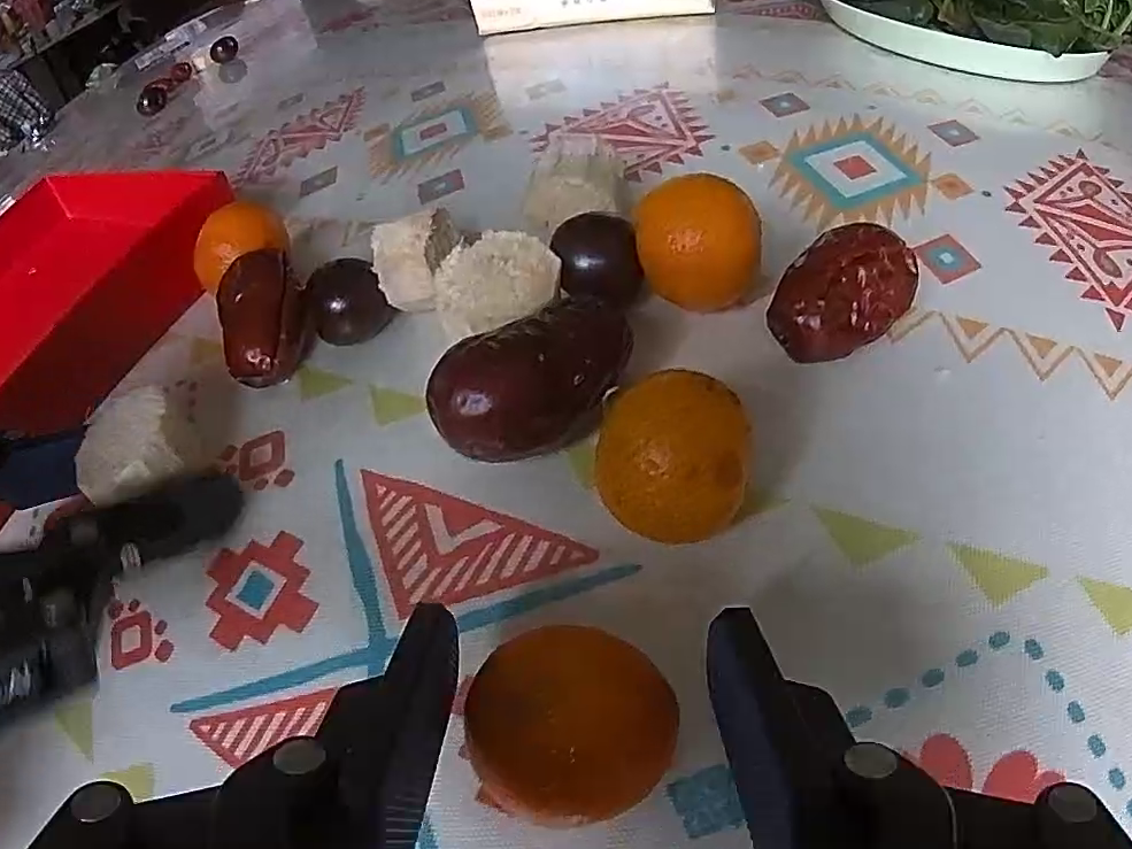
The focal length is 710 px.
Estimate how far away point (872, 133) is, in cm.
23.6
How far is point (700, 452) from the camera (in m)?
0.12
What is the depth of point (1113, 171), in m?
0.20
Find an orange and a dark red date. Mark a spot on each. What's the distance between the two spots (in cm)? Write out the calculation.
Orange: pixel (675, 438), depth ~ 12.3 cm
Dark red date: pixel (853, 282), depth ~ 15.3 cm
Offset across the image ~ 5.9 cm
Depth offset = 15.3 - 12.3 = 3.0 cm
Distance = sqrt(offset across the image**2 + depth offset**2) = sqrt(5.9**2 + 3.0**2) = 6.6 cm
